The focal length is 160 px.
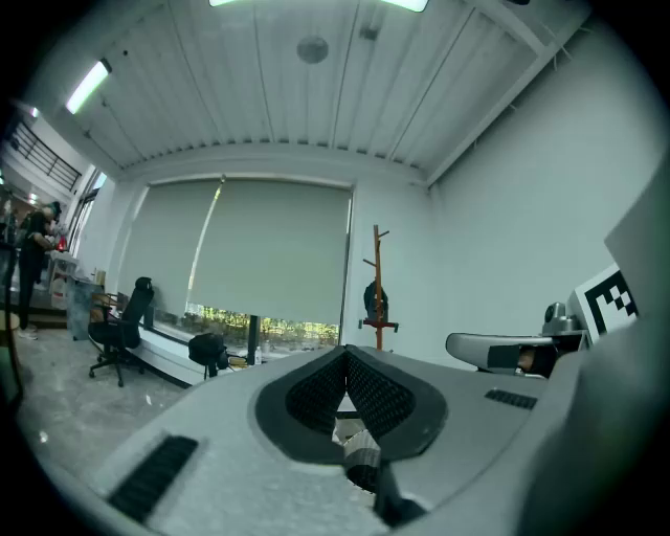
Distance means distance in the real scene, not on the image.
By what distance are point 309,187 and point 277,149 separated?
0.651 meters

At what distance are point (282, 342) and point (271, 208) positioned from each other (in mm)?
1549

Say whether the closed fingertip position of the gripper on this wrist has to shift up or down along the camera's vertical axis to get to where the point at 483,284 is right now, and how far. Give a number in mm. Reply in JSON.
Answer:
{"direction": "down", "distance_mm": 63}

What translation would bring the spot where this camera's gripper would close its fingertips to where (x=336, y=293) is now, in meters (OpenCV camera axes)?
(-0.043, 0.188, 1.529)

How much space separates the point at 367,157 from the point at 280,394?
2304 mm

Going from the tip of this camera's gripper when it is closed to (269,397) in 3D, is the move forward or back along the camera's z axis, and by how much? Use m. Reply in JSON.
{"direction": "back", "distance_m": 0.059}

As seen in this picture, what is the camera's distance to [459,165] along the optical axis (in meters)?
1.404

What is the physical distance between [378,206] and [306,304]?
52.35 inches

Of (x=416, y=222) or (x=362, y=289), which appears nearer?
(x=362, y=289)

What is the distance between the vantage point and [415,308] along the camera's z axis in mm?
1503

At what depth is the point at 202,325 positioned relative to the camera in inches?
57.68

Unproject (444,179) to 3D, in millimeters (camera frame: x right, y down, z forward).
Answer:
(1316, -1149, 1644)

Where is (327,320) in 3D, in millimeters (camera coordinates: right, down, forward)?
(-128, 508, 1559)

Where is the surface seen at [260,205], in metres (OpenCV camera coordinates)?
(-0.976, -0.794, 1.758)

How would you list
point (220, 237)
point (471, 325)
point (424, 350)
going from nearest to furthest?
point (471, 325)
point (424, 350)
point (220, 237)

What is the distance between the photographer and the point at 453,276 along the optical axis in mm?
1415

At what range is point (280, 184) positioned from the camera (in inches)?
73.24

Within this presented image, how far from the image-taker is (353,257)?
5.057 ft

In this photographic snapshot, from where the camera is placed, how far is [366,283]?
4.923 ft

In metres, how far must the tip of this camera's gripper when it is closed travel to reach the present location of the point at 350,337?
1.377

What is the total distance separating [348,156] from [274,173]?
0.949 meters

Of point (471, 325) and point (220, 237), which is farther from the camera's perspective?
point (220, 237)

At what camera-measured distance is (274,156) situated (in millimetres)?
1639

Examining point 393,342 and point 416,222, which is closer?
point 393,342

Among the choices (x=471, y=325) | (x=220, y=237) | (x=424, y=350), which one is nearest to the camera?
(x=471, y=325)

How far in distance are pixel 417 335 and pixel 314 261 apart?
4.274ft

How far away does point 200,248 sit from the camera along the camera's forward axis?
1.546 metres
